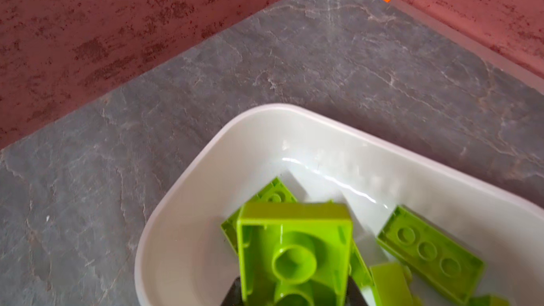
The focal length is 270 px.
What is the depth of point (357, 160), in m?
0.207
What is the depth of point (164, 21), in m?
0.420
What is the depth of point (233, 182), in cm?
23.6
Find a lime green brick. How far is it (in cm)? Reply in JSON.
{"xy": [409, 237], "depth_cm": 19.6}
